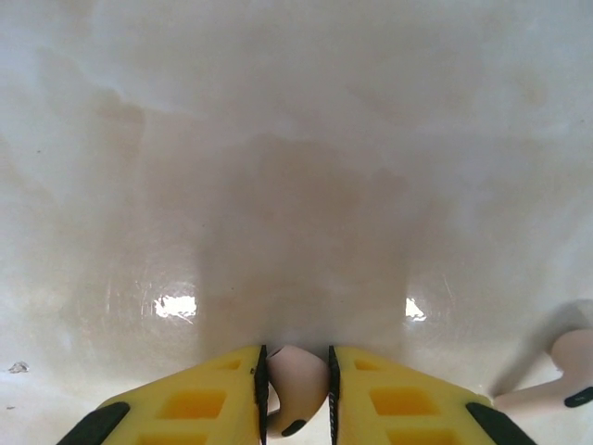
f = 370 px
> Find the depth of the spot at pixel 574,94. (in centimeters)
7.2 centimetres
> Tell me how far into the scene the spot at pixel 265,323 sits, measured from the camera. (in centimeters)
9.0 centimetres
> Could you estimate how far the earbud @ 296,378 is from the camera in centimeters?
8.7 centimetres
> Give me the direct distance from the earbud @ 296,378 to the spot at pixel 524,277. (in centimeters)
5.9 centimetres
